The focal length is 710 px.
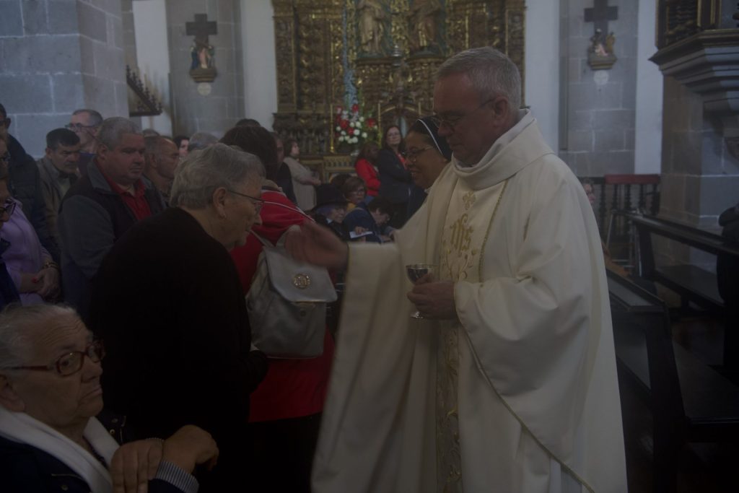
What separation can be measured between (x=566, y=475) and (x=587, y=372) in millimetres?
312

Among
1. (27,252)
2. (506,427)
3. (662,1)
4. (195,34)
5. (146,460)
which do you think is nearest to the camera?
(146,460)

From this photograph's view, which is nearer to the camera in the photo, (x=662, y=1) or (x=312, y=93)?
(x=662, y=1)

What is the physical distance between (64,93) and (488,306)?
431cm

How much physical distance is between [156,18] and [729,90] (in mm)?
9410

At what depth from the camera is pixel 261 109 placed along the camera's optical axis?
12281mm

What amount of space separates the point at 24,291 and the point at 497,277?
2.18 m

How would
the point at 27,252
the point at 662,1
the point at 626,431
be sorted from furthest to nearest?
the point at 662,1
the point at 626,431
the point at 27,252

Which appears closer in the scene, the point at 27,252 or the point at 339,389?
the point at 339,389

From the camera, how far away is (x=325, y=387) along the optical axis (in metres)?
2.67

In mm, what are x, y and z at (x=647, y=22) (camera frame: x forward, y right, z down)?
(10953, 4311, -3478)

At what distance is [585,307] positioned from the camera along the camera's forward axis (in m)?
1.99

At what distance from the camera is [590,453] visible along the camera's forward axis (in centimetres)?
215

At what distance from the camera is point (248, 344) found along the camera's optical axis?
7.06 feet

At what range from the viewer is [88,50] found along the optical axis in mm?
5336

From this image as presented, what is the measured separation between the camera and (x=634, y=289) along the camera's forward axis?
10.9 feet

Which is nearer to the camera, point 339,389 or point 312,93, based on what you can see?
point 339,389

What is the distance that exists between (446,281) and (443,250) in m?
0.36

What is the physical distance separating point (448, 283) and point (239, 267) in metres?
0.81

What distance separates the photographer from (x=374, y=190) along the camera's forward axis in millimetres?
8180

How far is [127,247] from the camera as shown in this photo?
2.02 meters

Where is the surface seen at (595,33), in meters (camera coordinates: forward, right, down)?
(10.87, 3.47, -3.27)

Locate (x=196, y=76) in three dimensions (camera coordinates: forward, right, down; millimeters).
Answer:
(11594, -2835, -2782)
